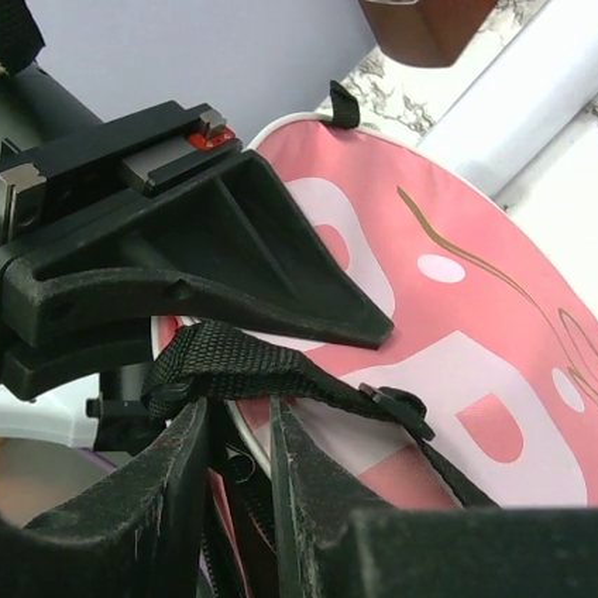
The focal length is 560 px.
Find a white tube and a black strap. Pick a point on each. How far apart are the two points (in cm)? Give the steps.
White tube: at (578, 43), depth ≈ 34.4 cm
Black strap: at (347, 113), depth ≈ 24.2 cm
Difference in the image plane ≈ 18.4 cm
Depth difference = 34.4 - 24.2 = 10.2 cm
Straight-line distance = sqrt(difference in the image plane^2 + depth difference^2) = sqrt(18.4^2 + 10.2^2) = 21.0 cm
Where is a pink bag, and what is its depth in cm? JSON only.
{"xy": [538, 409], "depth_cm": 19.5}
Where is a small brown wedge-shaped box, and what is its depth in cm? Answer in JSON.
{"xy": [425, 34], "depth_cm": 45.0}
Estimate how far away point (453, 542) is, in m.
0.033
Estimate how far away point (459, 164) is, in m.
0.371
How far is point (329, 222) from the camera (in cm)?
21.6
